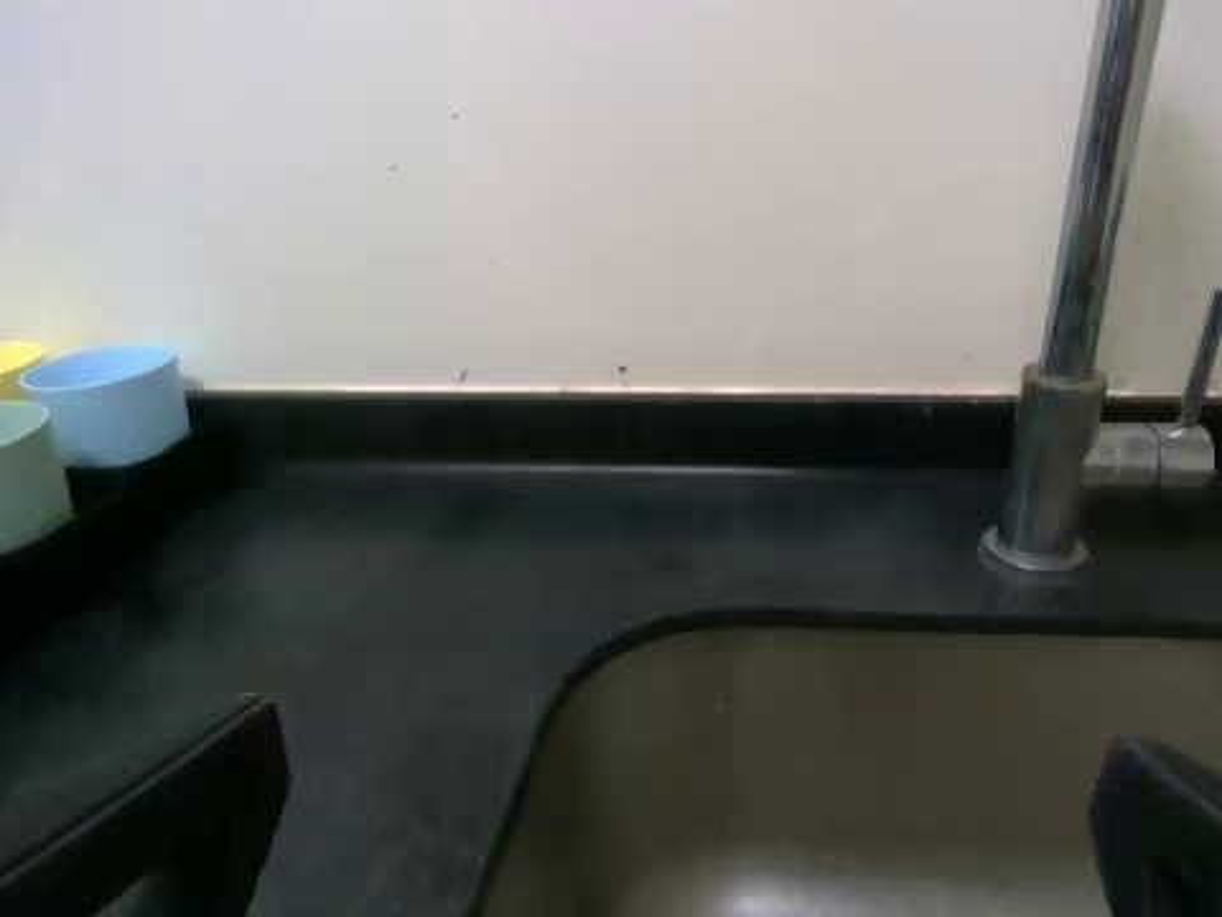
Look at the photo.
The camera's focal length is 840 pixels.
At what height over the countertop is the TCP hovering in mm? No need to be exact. 166 millimetres.
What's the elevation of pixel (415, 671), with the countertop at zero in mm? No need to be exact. 0 millimetres.
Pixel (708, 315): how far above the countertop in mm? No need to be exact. 90 millimetres.
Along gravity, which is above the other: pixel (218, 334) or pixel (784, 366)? Pixel (218, 334).
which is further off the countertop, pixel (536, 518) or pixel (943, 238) Pixel (943, 238).
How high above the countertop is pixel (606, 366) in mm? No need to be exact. 59 millimetres.
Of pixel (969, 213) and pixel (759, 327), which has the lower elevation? Pixel (759, 327).
